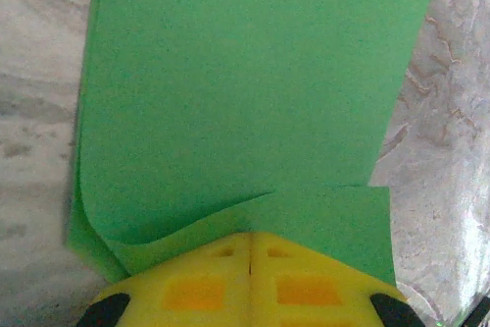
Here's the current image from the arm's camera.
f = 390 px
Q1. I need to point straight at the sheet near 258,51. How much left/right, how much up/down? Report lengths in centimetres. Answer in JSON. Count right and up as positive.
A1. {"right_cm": 0.2, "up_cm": 4.8}

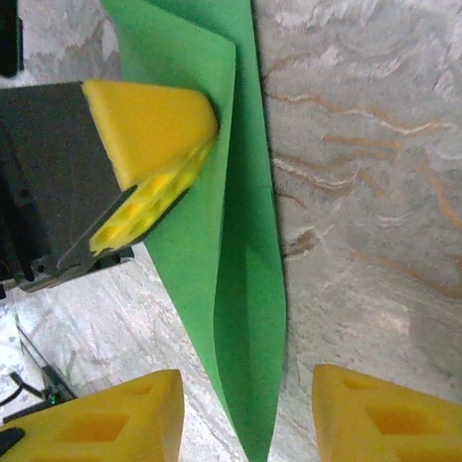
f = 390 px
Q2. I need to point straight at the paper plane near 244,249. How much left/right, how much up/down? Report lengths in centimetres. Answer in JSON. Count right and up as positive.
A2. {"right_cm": 0.0, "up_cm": 0.8}

